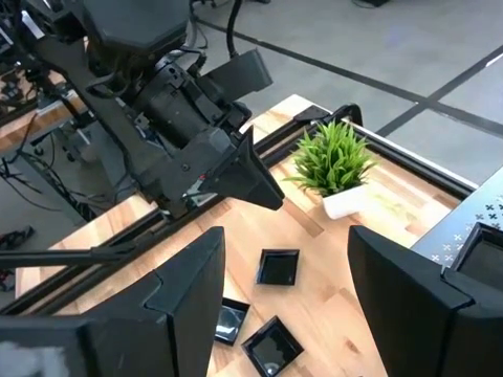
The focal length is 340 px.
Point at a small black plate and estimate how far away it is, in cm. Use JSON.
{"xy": [279, 261], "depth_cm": 54.1}
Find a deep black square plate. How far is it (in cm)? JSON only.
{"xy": [235, 308], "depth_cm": 50.1}
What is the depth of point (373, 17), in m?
3.057
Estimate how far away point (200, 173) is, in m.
0.231
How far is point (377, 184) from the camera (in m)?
0.597
